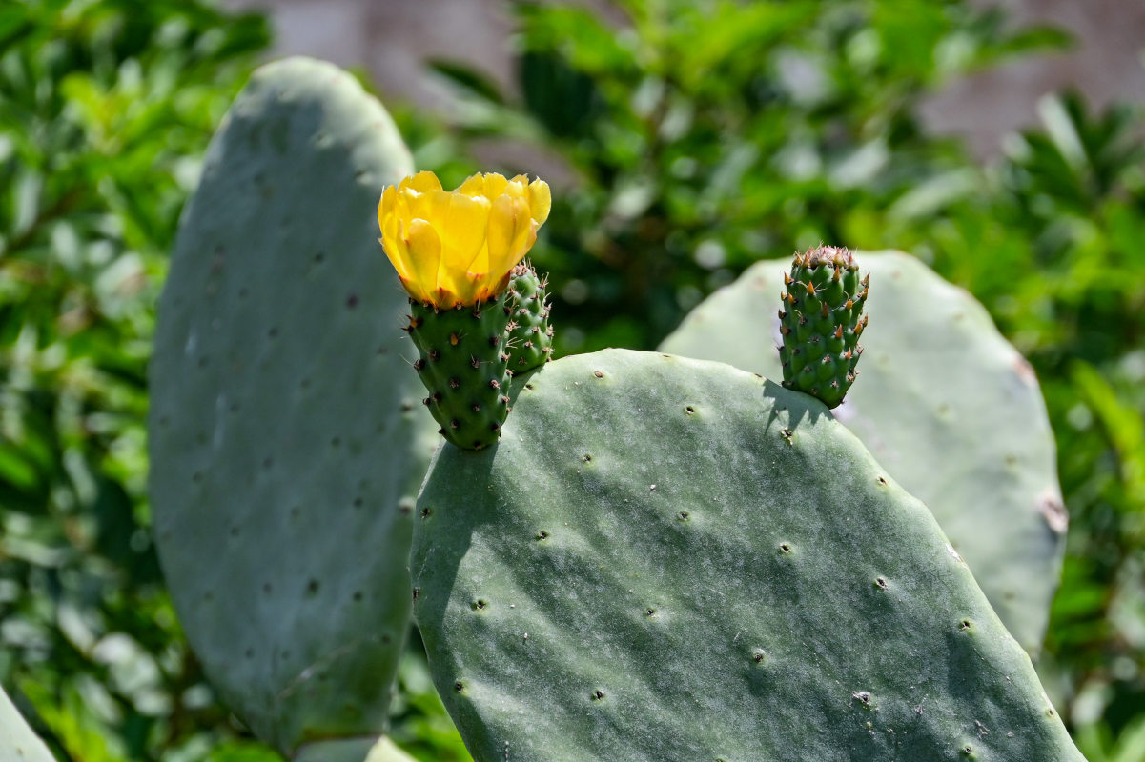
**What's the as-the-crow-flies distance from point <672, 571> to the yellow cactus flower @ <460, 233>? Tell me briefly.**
Estimated: 6.9 inches.

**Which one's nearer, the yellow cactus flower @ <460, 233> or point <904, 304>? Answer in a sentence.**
The nearer one is the yellow cactus flower @ <460, 233>.

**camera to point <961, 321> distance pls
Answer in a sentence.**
That's 40.1 inches.

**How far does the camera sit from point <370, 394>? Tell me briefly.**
36.5 inches.

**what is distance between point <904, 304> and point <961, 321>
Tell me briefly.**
About 1.4 inches.

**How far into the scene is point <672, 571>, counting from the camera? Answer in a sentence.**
I'd say 29.4 inches.

